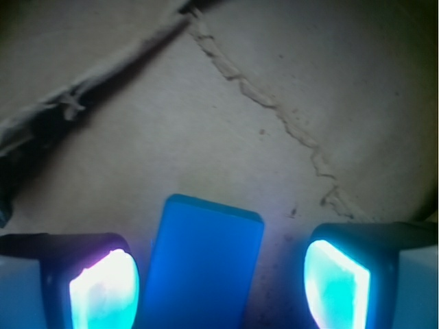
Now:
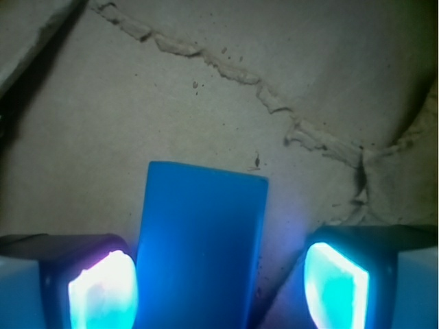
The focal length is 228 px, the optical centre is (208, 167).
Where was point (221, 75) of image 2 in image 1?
[287, 131]
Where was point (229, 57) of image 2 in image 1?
[297, 118]
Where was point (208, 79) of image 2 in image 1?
[274, 131]
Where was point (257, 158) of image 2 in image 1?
[294, 209]
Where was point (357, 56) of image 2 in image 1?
[398, 150]
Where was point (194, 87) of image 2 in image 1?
[261, 133]
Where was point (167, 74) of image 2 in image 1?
[241, 115]
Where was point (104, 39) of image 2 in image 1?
[194, 65]
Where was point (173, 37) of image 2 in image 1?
[256, 85]
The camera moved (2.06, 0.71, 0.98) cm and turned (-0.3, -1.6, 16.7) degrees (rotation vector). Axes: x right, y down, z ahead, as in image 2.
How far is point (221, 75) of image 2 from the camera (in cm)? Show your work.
In image 1: (287, 131)
Lens distortion: small
Corrected for the turn = (287, 131) rotated by (0.3, 1.6, -16.7) degrees = (280, 107)
Shift in x = 280 - 221 = 59 px
Pixels from centre = 280 - 208 = 72 px
Depth = (focal length * move right - pixels from centre * move ahead) / shift = (228 * 2.06 - 72 * 0.98) / 59 = (469.68 - 70.56) / 59 = 399.12 / 59 = 6.8 cm
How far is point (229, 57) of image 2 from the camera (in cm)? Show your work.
In image 1: (297, 118)
Lens distortion: small
Corrected for the turn = (297, 118) rotated by (0.3, 1.6, -16.7) degrees = (286, 92)
Shift in x = 286 - 229 = 57 px
Pixels from centre = 286 - 208 = 78 px
Depth = (focal length * move right - pixels from centre * move ahead) / shift = (228 * 2.06 - 78 * 0.98) / 57 = (469.68 - 76.44) / 57 = 393.24 / 57 = 6.9 cm
